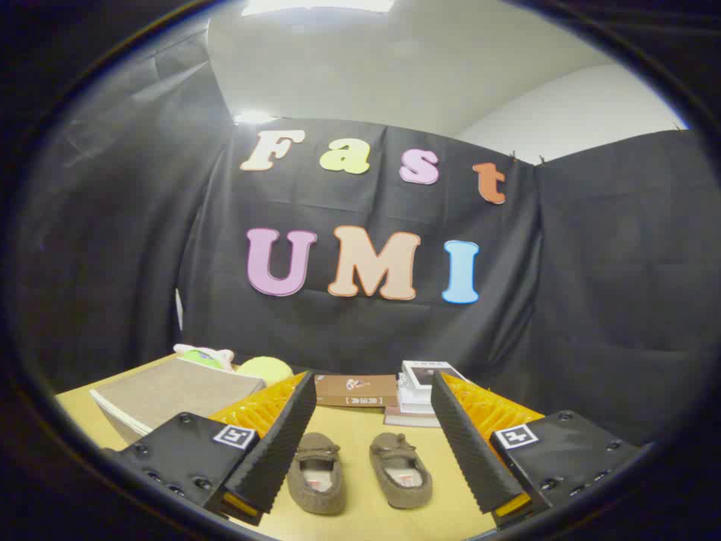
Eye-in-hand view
Prompt: Next, the distance between the point at x=496, y=354 and the point at x=568, y=297. I need it in inches. Round it.
Response: 19 in

Prompt: Where in the image do you see any books, and how far from the camera (in inches)?
Response: x=387, y=391, 23 in

Prompt: which one is more distant the point at x=413, y=425 or the point at x=226, y=146
Response: The point at x=226, y=146

